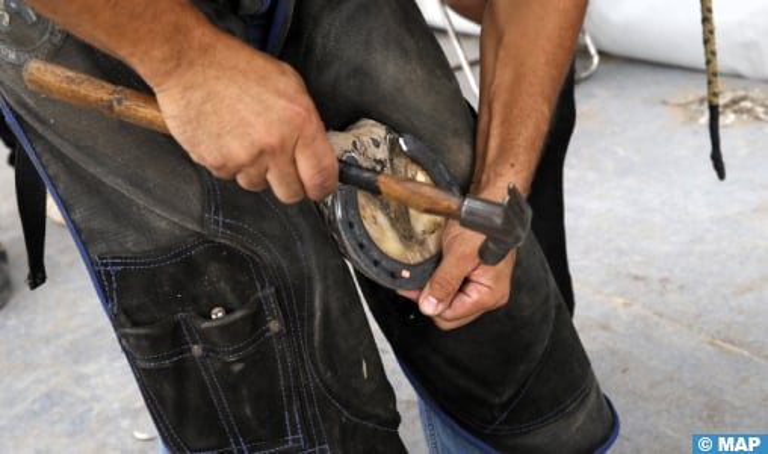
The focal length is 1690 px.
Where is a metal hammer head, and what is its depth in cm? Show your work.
Position in the image: (498, 223)
Endpoints: (478, 253), (522, 195)
Apparent size = √((522 − 478)² + (253 − 195)²) = 73 px
True size ≈ 4.8 cm
Depth = focal length × true size / apparent size = 1690 × 4.8 / 73 = 111.1 cm
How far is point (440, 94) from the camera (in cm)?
136.4
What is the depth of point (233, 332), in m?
1.240
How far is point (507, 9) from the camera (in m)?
1.402
